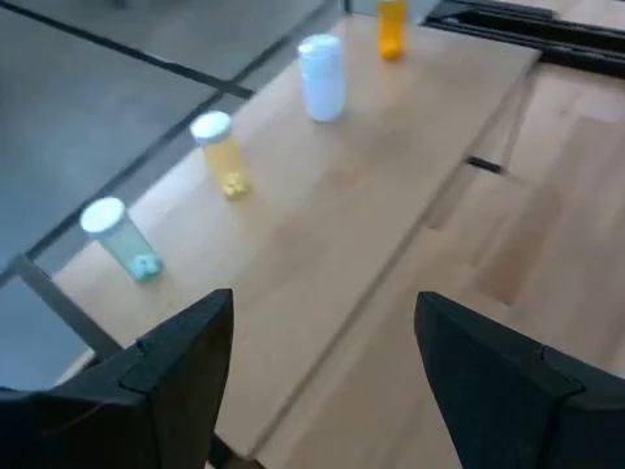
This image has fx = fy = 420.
The surface at column 607, row 339 or the surface at column 257, row 87: which one is farther away from the camera? The surface at column 257, row 87
The surface at column 192, row 87 or the surface at column 248, row 177: which one is farther away from the camera? The surface at column 192, row 87
The surface at column 481, row 301 or the surface at column 347, row 192: which one is farther away from the camera? The surface at column 481, row 301
Estimate depth: the surface at column 430, row 137. No need to be exact. 33 cm
How much distance lies between the surface at column 257, row 87 and the surface at column 481, row 301, point to point? No need to be exact. 194 cm
How far are the surface at column 430, row 137 and the surface at column 347, row 192 from each other? No need to be exact. 8 cm
Kindly provide the distance between the surface at column 607, row 339 and the surface at column 192, row 87. No need to be exact. 221 cm
